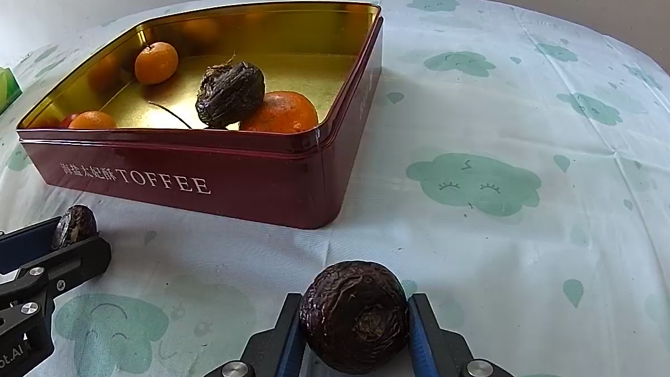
From the camera's view, is the claim 'the orange fruit near <156, 62> is not left of the dark fruit near <352, 311>' mistaken?
[A] no
[B] yes
Answer: [B]
After exchanging the two side halves of this picture, would the left half contain the orange fruit near <156, 62>?
[A] no
[B] yes
Answer: [A]
Would the orange fruit near <156, 62> lead if the dark fruit near <352, 311> and the orange fruit near <156, 62> got reeled in toward the camera together?
[A] no
[B] yes
Answer: [A]
Pulled directly away from the camera, would the dark fruit near <352, 311> lead the way ahead of the orange fruit near <156, 62>?
[A] yes
[B] no
Answer: [B]
